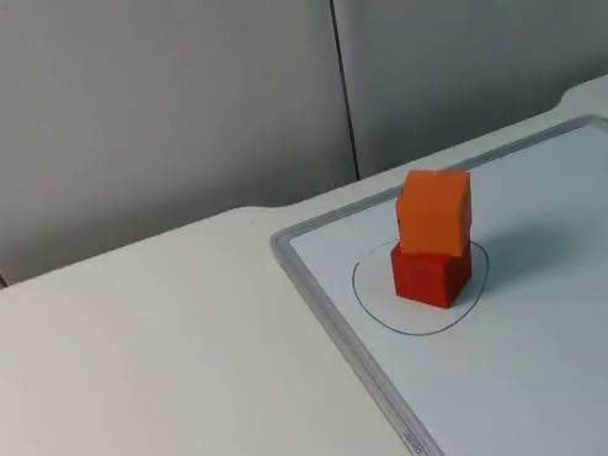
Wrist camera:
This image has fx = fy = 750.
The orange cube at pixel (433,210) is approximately 6 centimetres in width.
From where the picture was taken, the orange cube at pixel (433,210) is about 57 centimetres away.
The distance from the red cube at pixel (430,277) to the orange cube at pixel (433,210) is 6 centimetres.
